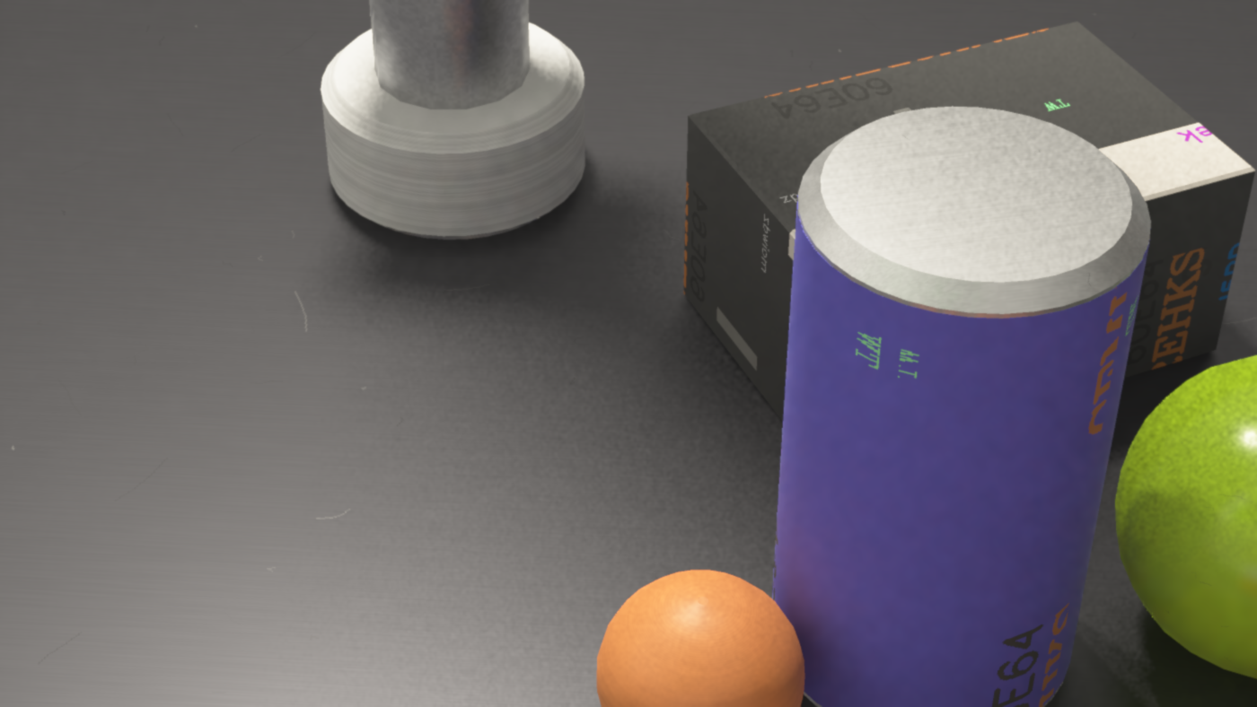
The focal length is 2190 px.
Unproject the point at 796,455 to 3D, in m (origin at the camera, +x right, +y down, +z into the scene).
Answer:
(0.034, 0.020, 0.437)

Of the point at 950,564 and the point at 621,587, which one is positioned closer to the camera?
the point at 950,564

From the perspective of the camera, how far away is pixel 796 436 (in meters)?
0.435

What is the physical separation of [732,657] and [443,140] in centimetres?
20.5

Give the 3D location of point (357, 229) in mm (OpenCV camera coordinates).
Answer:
(-75, -35, 609)

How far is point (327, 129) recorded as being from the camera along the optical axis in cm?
60.7

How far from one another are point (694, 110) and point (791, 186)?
0.453 feet

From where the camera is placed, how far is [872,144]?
0.422 m

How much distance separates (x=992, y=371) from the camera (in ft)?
1.296

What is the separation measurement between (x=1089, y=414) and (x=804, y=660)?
0.089 meters

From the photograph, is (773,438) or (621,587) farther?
(773,438)

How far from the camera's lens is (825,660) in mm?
456

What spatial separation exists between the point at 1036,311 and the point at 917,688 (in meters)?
0.098

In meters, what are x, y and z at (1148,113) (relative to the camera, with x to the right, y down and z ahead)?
(0.131, -0.060, 0.551)

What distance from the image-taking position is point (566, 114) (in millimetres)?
598

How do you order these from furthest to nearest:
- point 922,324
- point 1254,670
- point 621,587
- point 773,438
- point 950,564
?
1. point 773,438
2. point 621,587
3. point 1254,670
4. point 950,564
5. point 922,324

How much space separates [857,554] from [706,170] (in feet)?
0.481

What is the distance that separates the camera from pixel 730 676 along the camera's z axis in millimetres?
429

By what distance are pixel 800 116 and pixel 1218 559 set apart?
0.165 metres

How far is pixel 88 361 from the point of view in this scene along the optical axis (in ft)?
1.847

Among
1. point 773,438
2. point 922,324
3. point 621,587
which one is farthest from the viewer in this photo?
point 773,438

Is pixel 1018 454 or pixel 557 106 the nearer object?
pixel 1018 454

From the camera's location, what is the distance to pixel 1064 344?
0.395m
